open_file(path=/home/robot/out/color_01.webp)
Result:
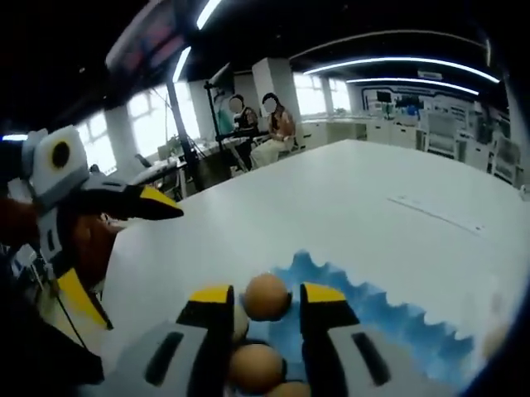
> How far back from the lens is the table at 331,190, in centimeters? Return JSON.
{"answer_cm": 37.5}
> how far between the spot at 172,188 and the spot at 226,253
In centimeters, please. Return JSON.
{"answer_cm": 185.2}
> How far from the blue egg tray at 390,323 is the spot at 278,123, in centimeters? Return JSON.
{"answer_cm": 215.4}
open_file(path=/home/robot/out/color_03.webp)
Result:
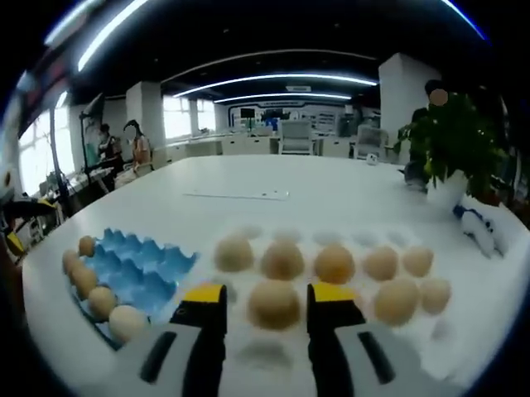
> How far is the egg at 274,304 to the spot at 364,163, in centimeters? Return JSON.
{"answer_cm": 84.0}
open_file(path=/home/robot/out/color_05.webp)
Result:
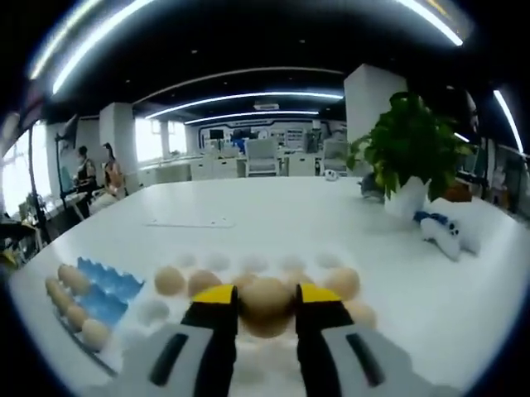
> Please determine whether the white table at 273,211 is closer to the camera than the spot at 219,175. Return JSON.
{"answer": true}
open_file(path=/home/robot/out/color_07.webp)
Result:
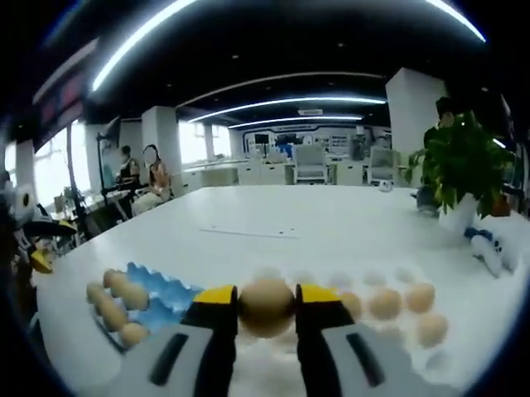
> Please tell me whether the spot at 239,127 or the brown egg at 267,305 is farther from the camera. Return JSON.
{"answer": "spot at 239,127"}
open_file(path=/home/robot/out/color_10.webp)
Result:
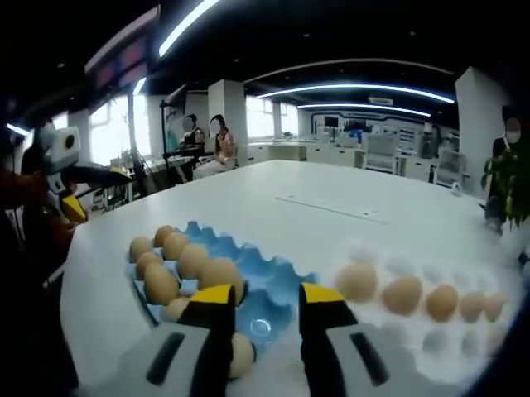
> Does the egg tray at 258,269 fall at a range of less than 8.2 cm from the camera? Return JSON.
{"answer": false}
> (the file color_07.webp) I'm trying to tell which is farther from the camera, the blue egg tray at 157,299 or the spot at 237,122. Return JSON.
{"answer": "spot at 237,122"}
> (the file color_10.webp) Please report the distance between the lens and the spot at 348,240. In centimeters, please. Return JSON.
{"answer_cm": 26.2}
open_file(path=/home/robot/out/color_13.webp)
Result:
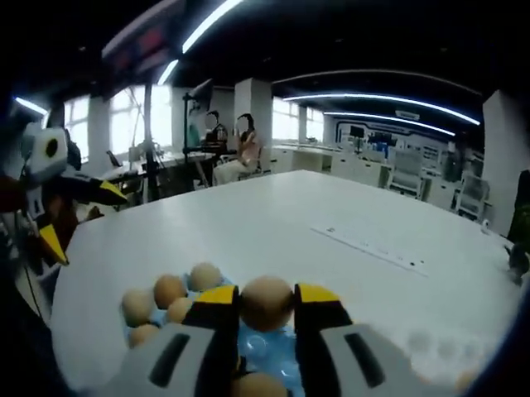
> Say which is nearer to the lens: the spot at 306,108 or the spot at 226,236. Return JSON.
{"answer": "spot at 226,236"}
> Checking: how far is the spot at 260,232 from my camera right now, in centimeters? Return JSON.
{"answer_cm": 36.2}
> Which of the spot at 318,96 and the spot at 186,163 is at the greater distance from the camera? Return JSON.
{"answer": "spot at 318,96"}
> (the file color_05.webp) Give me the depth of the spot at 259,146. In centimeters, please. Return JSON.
{"answer_cm": 235.9}
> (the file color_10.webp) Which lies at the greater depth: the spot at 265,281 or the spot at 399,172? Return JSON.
{"answer": "spot at 399,172"}
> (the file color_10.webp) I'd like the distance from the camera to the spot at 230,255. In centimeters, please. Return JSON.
{"answer_cm": 22.1}
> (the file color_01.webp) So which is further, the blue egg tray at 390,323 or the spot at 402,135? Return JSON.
{"answer": "spot at 402,135"}
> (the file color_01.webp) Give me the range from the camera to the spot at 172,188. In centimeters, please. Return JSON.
{"answer_cm": 178.0}
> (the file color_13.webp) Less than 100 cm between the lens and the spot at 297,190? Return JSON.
{"answer": true}
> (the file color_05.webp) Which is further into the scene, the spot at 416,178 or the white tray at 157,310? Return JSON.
{"answer": "spot at 416,178"}
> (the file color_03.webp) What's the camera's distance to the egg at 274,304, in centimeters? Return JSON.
{"answer_cm": 11.3}
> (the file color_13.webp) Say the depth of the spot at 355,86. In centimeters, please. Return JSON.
{"answer_cm": 339.8}
